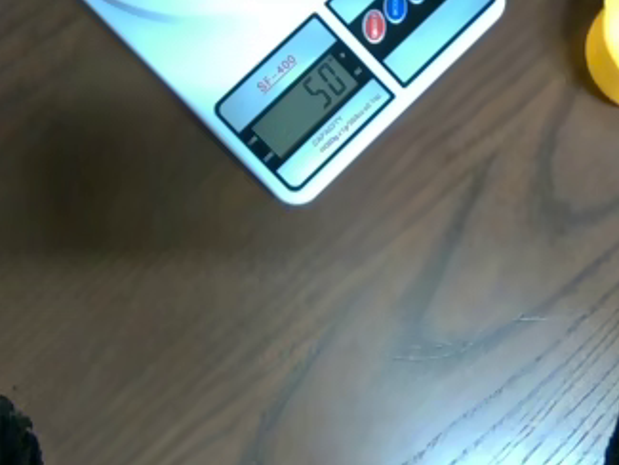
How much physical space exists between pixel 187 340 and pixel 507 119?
192mm

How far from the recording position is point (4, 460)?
0.314ft

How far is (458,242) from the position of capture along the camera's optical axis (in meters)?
0.30

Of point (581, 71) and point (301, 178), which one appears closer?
point (301, 178)

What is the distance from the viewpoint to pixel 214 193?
30.5 centimetres

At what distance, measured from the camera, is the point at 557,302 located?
0.980ft

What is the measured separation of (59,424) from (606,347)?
0.26 metres

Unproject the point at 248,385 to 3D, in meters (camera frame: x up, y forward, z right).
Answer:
(-0.073, 0.295, -0.029)

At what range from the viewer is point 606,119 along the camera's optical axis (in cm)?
30.8

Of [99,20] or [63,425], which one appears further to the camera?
[99,20]

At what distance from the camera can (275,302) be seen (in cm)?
29.9

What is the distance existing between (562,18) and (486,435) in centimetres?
21.4

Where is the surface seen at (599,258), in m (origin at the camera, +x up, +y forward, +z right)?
(-0.013, 0.301, 0.143)

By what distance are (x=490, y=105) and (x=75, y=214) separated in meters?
0.21

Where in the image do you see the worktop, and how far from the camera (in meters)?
[92, 302], 0.299 meters

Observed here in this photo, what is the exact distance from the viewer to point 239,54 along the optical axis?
0.29 metres

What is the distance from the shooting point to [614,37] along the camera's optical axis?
0.30m

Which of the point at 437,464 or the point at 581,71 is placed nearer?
the point at 437,464
